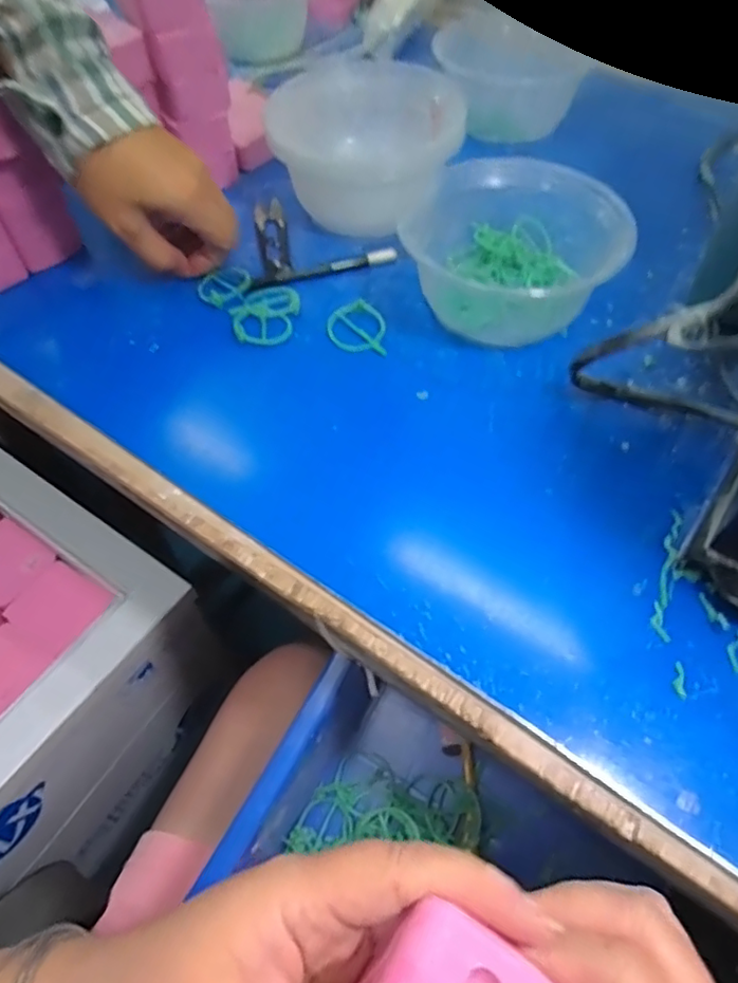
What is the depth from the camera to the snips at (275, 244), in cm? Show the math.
Opposite edges: (267, 202), (280, 278)
True span across the view ≈ 5.7 cm
Span in the image = √((280 − 267)² + (278 − 202)²) = 77 px
Focal length ≈ 590 px
Distance from the camera = focal length × true span / span in the image = 590 × 5.7 / 77 = 43.7 cm
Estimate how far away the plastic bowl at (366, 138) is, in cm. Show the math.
Opposite edges: (265, 132), (466, 132)
True span across the view ≈ 15.0 cm
Span in the image = 466 − 265 = 201 px
Distance from the camera = focal length × true span / span in the image = 590 × 15.0 / 201 = 44.0 cm
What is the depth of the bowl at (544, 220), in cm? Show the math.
Opposite edges: (398, 236), (637, 236)
True span across the view ≈ 15.5 cm
Span in the image = 637 − 398 = 239 px
Distance from the camera = focal length × true span / span in the image = 590 × 15.5 / 239 = 38.3 cm
